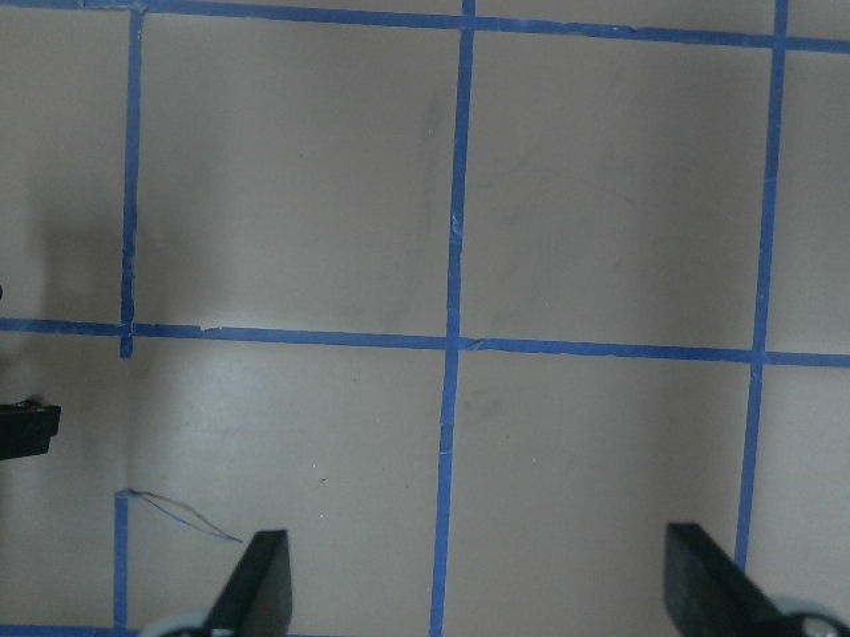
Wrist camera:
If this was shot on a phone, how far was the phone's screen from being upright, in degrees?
About 86°
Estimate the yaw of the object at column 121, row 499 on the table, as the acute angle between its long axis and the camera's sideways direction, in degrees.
About 86°
